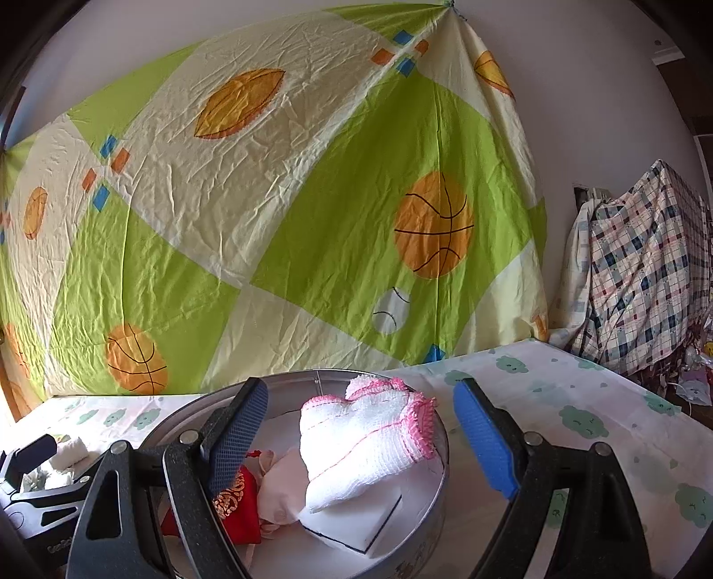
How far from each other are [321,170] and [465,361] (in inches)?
14.39

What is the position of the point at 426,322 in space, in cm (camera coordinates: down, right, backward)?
(2.5, 10.6, -42.7)

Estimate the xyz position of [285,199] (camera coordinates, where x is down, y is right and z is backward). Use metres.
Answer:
(-0.146, -0.101, -0.344)

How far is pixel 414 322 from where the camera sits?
42.4 cm

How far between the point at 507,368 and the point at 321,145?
1.403 ft

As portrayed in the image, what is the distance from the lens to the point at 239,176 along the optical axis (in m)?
0.329

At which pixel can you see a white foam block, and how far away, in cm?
[357,521], 13.5 cm

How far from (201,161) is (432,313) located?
1.415 ft

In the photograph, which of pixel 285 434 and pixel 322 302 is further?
pixel 322 302

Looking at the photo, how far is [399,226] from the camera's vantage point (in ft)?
1.293

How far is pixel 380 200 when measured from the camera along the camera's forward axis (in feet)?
1.272

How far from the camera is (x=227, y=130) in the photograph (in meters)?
0.309

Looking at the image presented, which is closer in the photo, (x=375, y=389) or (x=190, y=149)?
(x=375, y=389)

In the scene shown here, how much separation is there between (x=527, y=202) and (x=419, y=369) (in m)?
0.338

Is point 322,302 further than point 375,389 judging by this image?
Yes

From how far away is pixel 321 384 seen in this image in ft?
1.049

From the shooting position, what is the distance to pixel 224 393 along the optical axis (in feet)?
0.930

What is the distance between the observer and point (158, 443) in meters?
0.185
